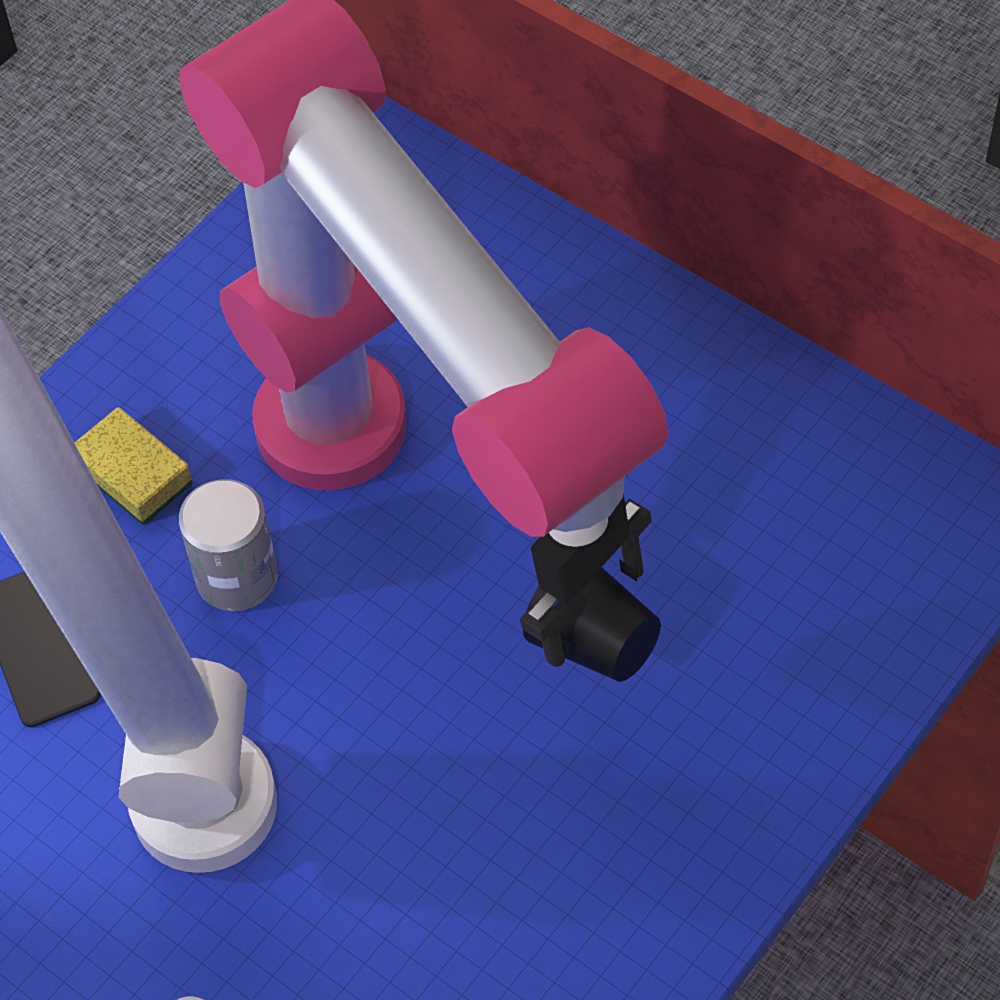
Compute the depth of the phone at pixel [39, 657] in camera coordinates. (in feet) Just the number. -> 7.0
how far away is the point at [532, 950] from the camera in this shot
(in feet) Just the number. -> 6.5
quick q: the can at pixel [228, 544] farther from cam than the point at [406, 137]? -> No
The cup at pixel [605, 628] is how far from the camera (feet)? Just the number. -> 6.4
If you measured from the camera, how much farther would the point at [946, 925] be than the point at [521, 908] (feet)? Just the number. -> 3.1
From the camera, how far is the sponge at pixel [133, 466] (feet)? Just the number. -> 7.3
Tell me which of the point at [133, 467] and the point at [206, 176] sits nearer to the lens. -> point at [133, 467]
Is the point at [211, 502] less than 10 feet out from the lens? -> Yes
